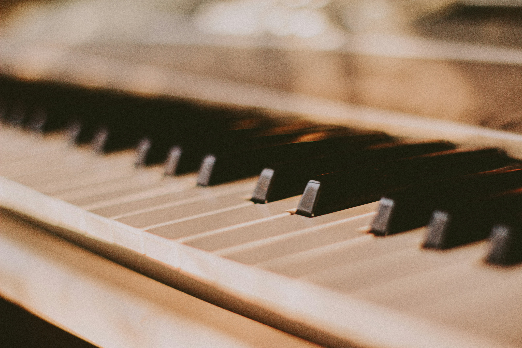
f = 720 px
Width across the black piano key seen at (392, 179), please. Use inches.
0.4 in

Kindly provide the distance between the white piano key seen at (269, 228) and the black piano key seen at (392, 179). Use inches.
2.1 in

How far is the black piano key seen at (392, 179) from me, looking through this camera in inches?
10.5 in

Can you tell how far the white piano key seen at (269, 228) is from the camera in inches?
9.5 in

